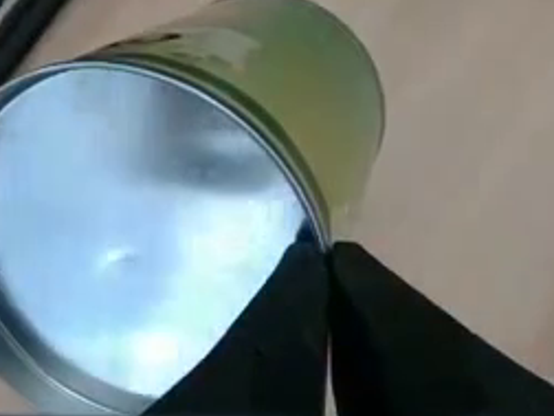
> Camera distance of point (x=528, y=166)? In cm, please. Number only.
31.0
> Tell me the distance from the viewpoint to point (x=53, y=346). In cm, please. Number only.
14.2
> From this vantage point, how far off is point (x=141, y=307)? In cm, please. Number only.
13.9
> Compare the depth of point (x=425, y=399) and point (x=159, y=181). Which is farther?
point (x=159, y=181)
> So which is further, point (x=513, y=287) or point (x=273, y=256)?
point (x=513, y=287)
